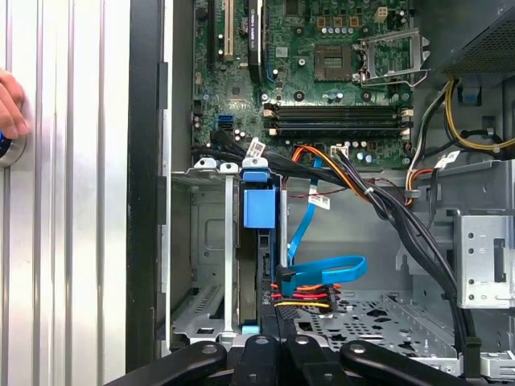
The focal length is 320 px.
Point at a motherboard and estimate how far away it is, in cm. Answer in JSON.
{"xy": [322, 80], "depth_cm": 35.7}
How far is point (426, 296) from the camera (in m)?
0.33
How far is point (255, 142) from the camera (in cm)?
28.5
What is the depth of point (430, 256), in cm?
24.5
